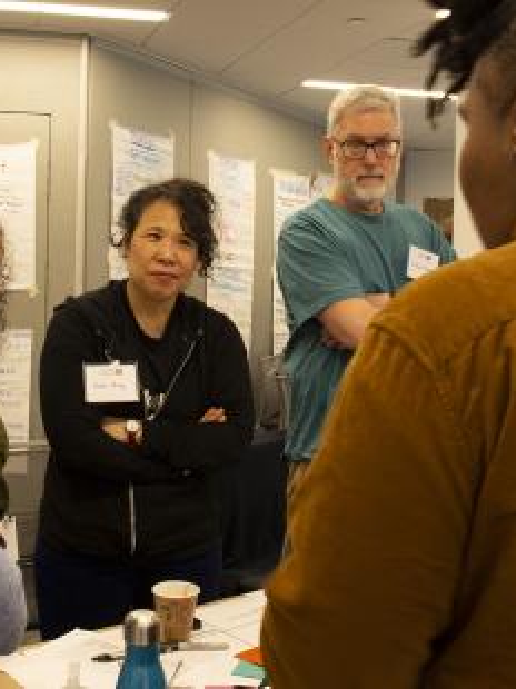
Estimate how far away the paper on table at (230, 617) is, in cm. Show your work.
Edges: (197, 612), (263, 612)
Real size ≈ 13.7 cm
Size in the image = 263 - 197 = 66 px
Focal length ≈ 900 px
Distance from the camera = focal length * real size / size in the image = 900 * 13.7 / 66 = 186.8 cm
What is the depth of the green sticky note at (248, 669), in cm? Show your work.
Edges: (233, 669), (265, 673)
Real size ≈ 5.7 cm
Size in the image = sqrt((265 - 233)^2 + (673 - 669)^2) = 32 px
Distance from the camera = focal length * real size / size in the image = 900 * 5.7 / 32 = 160.3 cm
